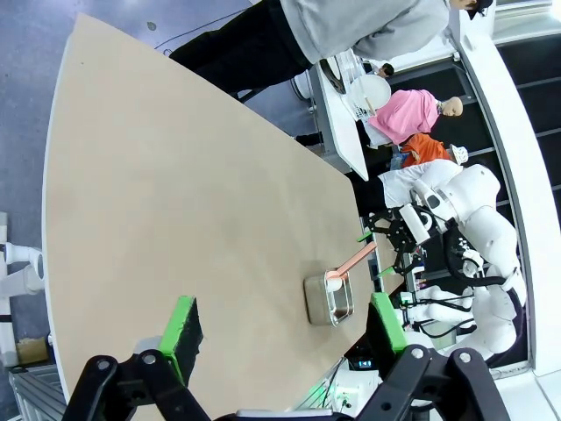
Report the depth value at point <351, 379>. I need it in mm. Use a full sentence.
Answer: Looking through the camera, point <351, 379> is about 1037 millimetres away.
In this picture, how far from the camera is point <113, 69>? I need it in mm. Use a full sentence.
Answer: The depth of point <113, 69> is 336 millimetres.
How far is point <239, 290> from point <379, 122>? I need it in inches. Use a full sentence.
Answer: The estimated distance from point <379, 122> to point <239, 290> is 96.7 inches.
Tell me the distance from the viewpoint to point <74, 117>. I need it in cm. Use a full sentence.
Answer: Point <74, 117> sits 28.0 centimetres from the camera.
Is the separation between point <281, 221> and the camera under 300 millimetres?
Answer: No.
